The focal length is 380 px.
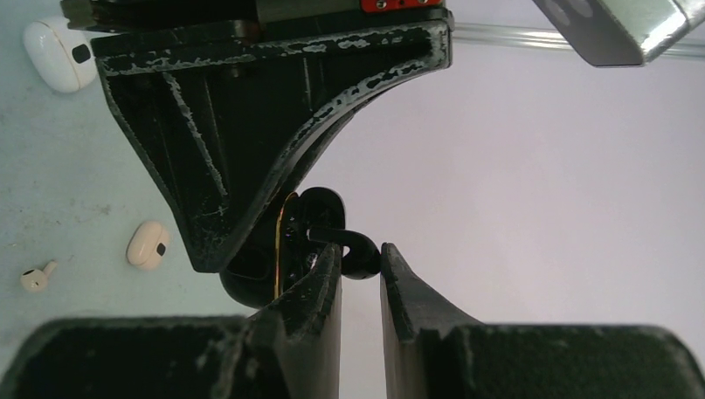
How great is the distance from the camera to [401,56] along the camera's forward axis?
9.4 centimetres

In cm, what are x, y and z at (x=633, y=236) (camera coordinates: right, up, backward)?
(55.6, -7.3, -72.1)

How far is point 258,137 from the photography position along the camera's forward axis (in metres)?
0.118

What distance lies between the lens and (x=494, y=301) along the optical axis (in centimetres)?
72.4

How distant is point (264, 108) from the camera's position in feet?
0.368

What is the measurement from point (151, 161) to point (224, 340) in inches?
4.38

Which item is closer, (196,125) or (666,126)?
(196,125)

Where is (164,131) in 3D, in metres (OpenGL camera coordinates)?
(-0.062, 0.023, -0.126)

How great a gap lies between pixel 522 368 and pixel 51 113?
15.48 inches

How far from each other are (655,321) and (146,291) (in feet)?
2.807

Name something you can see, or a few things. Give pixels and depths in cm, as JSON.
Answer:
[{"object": "white earbud", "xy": [36, 277], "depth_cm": 30.9}, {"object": "white case", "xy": [58, 44], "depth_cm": 28.8}, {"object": "black earbud", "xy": [359, 260], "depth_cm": 14.1}]

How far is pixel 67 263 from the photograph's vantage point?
343 mm

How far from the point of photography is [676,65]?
2.594ft

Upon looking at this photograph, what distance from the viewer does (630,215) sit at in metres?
0.731

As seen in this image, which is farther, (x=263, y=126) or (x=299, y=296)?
(x=263, y=126)

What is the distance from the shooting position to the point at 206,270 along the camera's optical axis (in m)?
0.148

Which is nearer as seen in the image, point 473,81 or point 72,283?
point 72,283

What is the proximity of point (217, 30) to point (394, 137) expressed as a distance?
75.2cm
